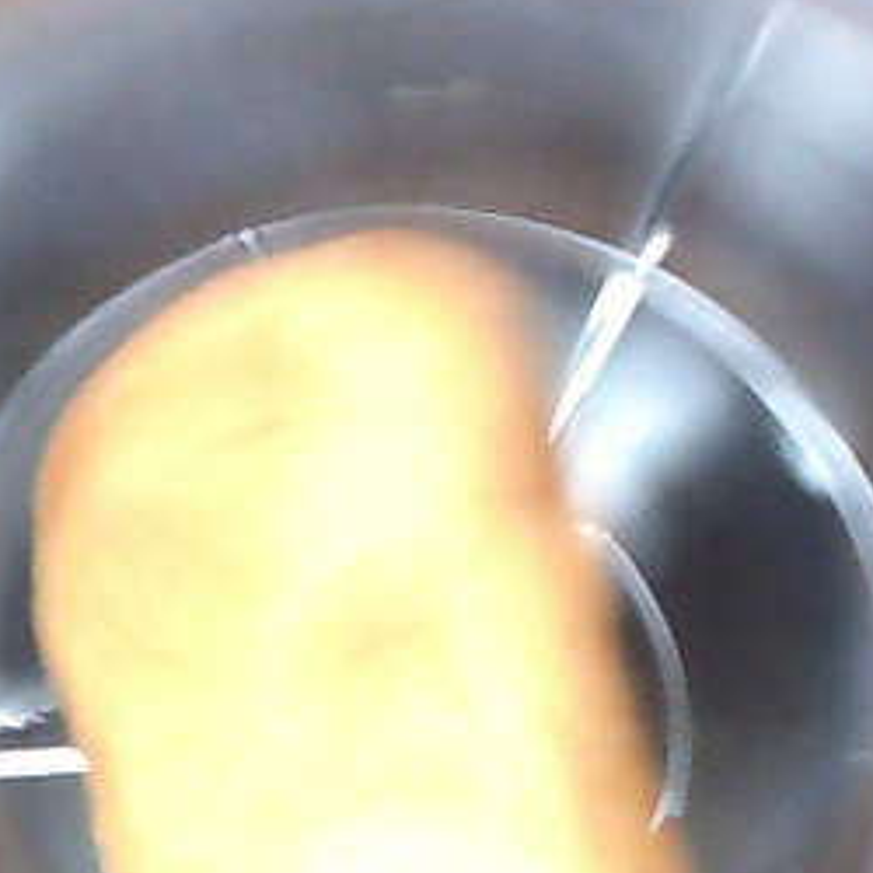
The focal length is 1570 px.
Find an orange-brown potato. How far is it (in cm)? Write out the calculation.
Position in the image: (364, 749)
Endpoints: (101, 868), (635, 703)
Span in pixels = √((635 − 101)² + (868 − 703)²) = 559 px
Real span ≈ 4.7 cm
Distance from the camera = focal length × real span / span in pixels = 1570 × 4.7 / 559 = 13.2 cm
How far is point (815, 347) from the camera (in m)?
0.20
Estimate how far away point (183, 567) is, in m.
0.13
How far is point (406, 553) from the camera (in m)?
0.12
